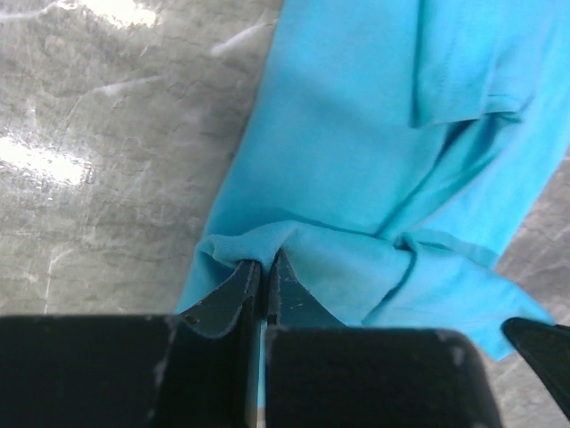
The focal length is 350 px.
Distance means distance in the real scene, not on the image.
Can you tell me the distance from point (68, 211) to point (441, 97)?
17.2 centimetres

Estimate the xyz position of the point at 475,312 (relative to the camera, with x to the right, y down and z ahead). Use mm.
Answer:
(116, 58, 210)

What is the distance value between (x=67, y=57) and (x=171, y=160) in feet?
0.168

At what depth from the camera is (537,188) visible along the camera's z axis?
22.1 centimetres

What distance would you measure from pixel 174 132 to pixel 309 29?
0.071m

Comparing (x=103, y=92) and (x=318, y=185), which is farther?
(x=318, y=185)

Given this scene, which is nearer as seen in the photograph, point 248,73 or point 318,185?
point 248,73

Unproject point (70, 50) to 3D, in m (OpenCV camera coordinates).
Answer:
(-0.076, -0.059, 0.122)

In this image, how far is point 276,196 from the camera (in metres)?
0.168

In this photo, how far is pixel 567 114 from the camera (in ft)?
0.678

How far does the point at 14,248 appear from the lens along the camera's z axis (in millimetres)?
141

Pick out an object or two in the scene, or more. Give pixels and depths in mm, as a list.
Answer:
- teal t-shirt [373, 143]: 174 mm

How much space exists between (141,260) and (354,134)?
118mm

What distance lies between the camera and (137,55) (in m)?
0.130

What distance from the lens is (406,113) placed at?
173 mm

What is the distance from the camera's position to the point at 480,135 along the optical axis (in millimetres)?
184

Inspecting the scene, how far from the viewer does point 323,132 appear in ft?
0.540

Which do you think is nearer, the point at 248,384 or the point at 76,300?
the point at 248,384
